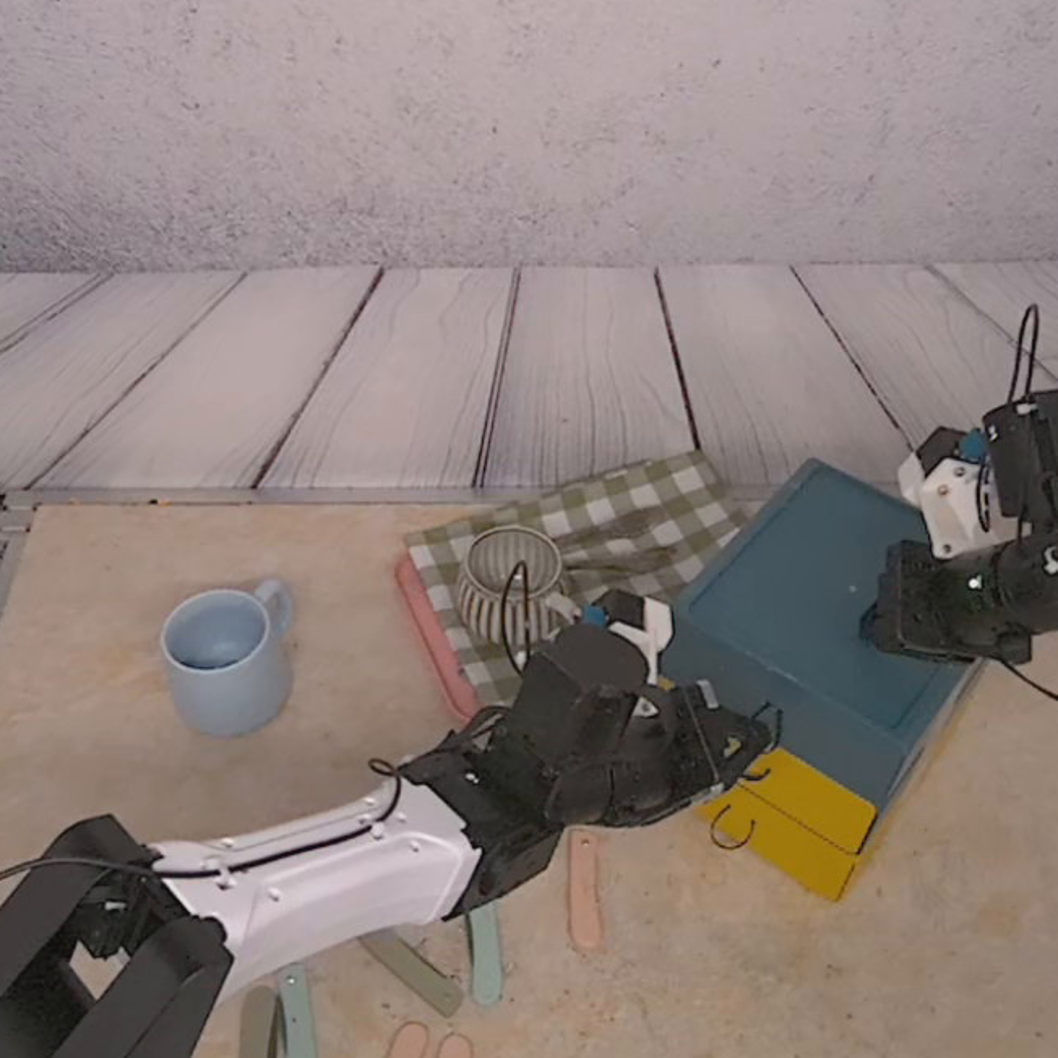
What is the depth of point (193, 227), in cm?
105.5
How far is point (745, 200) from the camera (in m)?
1.035
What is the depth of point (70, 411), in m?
1.197
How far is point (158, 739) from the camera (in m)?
1.054
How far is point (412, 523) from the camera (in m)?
1.217
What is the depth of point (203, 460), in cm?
124.5
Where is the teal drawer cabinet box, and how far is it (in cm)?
(795, 591), 86.8 cm
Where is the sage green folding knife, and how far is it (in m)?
(262, 1010), 0.892 m
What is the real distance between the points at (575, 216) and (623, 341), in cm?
14.0
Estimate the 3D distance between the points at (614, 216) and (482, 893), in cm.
62.4
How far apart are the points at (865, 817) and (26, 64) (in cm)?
83.8
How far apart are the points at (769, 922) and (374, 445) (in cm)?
59.2
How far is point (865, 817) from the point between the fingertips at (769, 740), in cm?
9.1
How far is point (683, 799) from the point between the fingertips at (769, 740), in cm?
10.3
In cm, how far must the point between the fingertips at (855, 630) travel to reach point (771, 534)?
10.4
